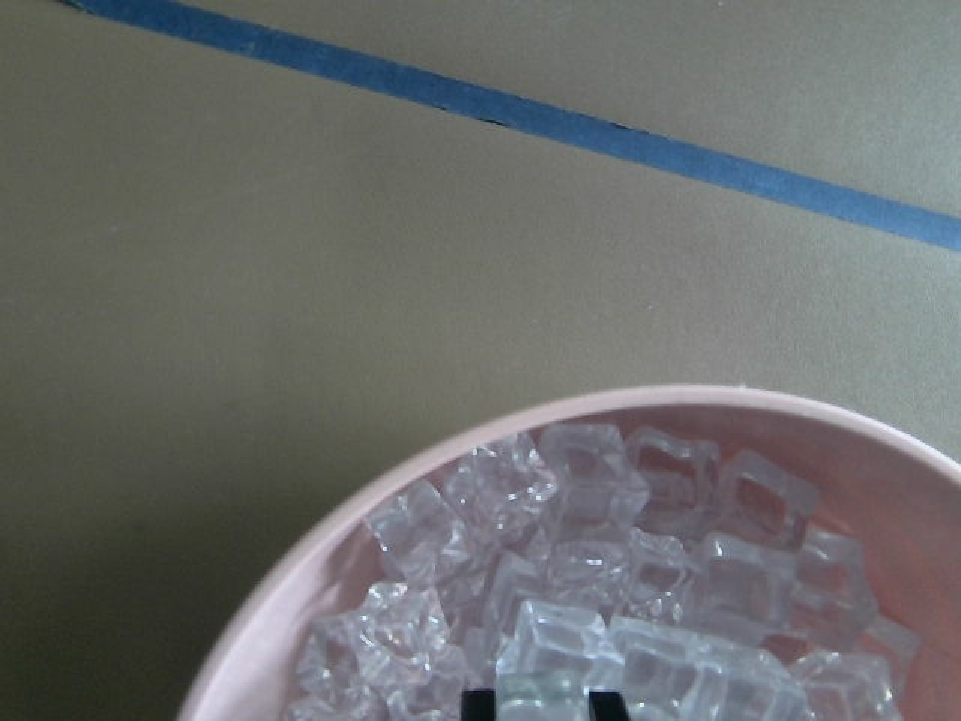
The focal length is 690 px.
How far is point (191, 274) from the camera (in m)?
0.214
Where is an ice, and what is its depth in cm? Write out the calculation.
Position in the image: (766, 509)
Edge pixels: (719, 484), (806, 516)
Span in the image = sqrt((806 - 719)^2 + (516 - 484)^2) = 93 px
True span ≈ 2.4 cm
Distance from the camera = focal length * true span / span in the image = 690 * 2.4 / 93 = 17.8 cm
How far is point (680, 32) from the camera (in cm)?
21.6
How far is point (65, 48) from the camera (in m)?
0.207
